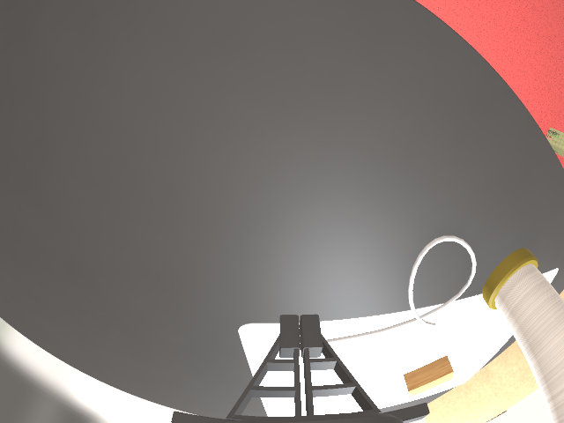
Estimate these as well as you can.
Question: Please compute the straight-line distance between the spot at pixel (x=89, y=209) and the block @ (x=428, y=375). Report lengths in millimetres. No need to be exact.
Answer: I get 518 mm.

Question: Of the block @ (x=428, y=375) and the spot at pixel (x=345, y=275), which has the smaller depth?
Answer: Pretty sure it's the spot at pixel (x=345, y=275).

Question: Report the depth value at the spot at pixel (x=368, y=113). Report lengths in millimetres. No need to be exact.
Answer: Its depth is about 143 mm.

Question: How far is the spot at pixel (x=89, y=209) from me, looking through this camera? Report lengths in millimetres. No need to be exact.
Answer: Maybe 175 mm.

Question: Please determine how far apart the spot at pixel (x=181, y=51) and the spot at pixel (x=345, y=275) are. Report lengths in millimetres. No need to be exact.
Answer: About 210 mm apart.

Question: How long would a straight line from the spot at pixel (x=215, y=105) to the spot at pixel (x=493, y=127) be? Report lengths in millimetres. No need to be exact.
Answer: ~207 mm

